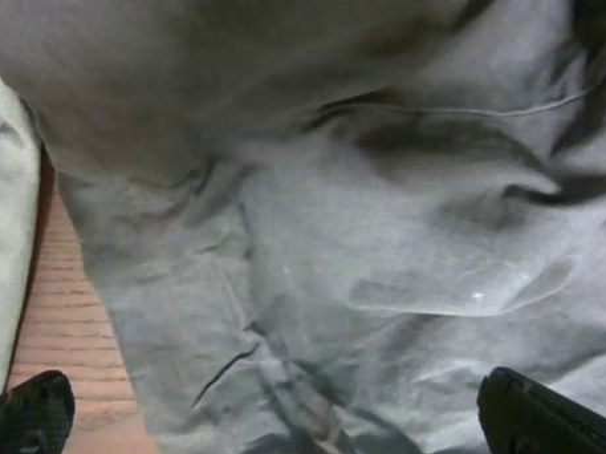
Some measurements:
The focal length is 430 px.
In the gripper's frame, the grey cloth located at (378, 179) sits relative to its pointing line, up or down, at 17 millimeters up.
The grey cloth located at (378, 179) is positioned to the gripper's right.
Only counting the approach direction, the grey cloth located at (378, 179) is forward of the fingertip plane by 97 millimeters.
